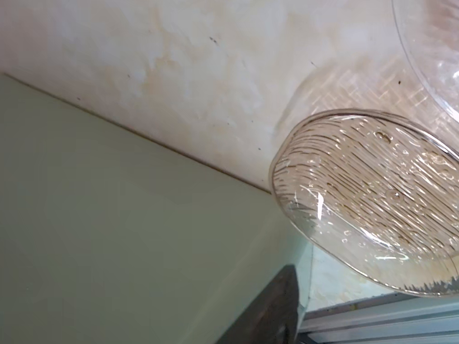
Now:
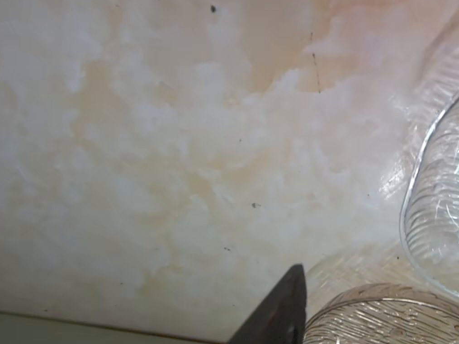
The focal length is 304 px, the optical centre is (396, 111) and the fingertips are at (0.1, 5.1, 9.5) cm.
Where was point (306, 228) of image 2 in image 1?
[291, 15]
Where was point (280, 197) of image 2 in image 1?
out of view
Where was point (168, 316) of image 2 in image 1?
[173, 126]
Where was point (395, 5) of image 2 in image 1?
out of view
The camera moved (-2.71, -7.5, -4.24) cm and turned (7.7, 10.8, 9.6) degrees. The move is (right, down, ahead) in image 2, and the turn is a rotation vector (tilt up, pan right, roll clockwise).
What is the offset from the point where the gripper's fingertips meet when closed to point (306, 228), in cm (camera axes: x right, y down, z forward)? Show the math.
Match in image 1: (291, 15)
Lens distortion: small, but non-square pixels can throw off triangulation
Depth ≈ 17.5 cm
Right of the camera ≈ -5.2 cm
Down from the camera ≈ 6.3 cm
From the fingertips = (right, down, depth) - fingertips = (-5.2, 6.3, 17.5) - (0.1, 5.1, 9.5) = (-5.3, 1.2, 8.0) cm
Would the fingertips close on that exact spot? no
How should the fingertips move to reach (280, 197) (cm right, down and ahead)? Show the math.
Match in image 1: out of view, so can't triangulate
Depth ≈ 16.4 cm
Right of the camera ≈ -6.3 cm
Down from the camera ≈ 4.4 cm
From the fingertips = (right, down, depth) - fingertips = (-6.3, 4.4, 16.4) - (0.1, 5.1, 9.5) = (-6.4, -0.7, 6.9) cm
Would the fingertips close on that exact spot? no
